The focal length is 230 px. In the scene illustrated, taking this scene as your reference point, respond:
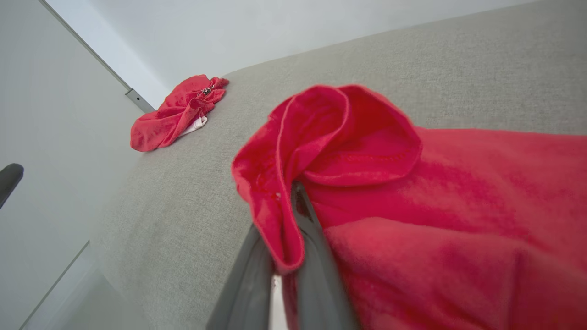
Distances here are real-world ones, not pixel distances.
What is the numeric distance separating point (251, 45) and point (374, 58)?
54.1cm

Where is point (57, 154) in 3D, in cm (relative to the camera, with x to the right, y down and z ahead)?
(-69.2, -7.9, 62.0)

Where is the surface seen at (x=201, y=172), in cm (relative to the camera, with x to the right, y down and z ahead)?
(-11.8, -1.2, 28.2)

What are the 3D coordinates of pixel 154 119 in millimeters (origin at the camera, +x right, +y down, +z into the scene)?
(-245, -109, 385)

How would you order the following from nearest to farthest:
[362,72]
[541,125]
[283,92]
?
[541,125]
[362,72]
[283,92]

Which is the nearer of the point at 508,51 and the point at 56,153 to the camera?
the point at 508,51

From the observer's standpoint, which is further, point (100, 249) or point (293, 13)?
point (293, 13)

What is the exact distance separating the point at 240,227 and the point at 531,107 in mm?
222

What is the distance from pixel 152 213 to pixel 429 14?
60.3 centimetres

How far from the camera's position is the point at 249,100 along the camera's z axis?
334 mm

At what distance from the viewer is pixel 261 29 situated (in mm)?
605

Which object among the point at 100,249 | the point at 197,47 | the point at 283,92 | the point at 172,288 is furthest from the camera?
the point at 197,47

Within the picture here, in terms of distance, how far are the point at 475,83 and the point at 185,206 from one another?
30.0 cm

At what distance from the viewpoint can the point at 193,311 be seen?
184mm

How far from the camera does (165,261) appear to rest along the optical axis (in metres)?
0.235

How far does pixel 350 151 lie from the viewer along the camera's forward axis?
5.60 inches

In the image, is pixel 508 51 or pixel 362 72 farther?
pixel 362 72

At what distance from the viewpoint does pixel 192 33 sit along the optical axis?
2.353 ft

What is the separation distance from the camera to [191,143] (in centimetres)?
34.8

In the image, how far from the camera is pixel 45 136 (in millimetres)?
607

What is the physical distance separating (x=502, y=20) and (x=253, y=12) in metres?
0.571

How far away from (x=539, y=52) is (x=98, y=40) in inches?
46.50

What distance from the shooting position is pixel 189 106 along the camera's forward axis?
35.7cm
